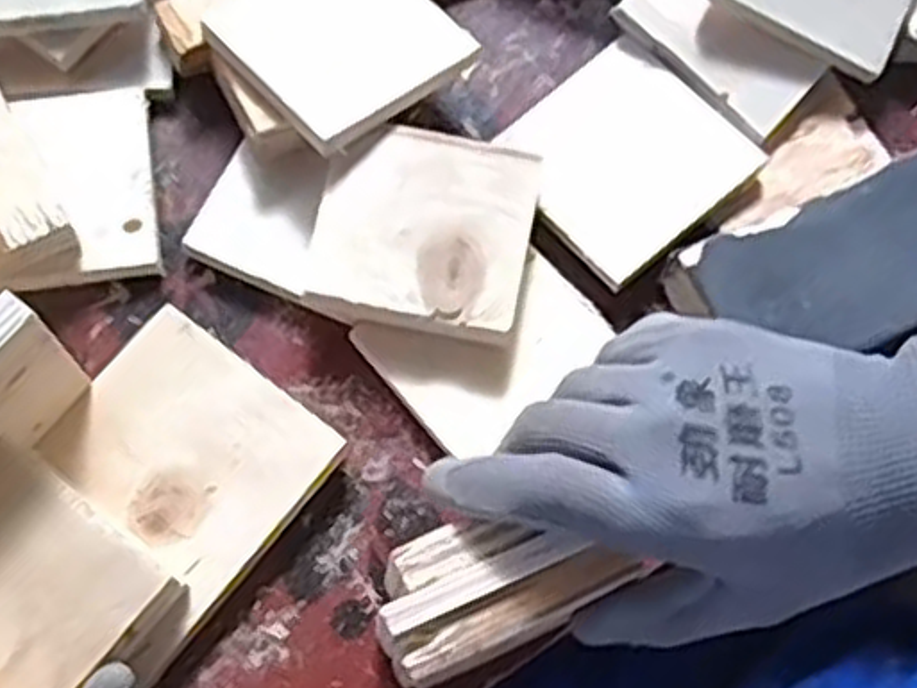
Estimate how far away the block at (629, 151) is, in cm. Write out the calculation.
Opposite edges: (547, 227), (700, 96)
Real size ≈ 9.1 cm
Size in pixels = √((700 − 547)² + (227 − 96)²) = 201 px
Focal length ≈ 1130 px
Depth = focal length × real size ÷ size in pixels = 1130 × 9.1 ÷ 201 = 51.2 cm
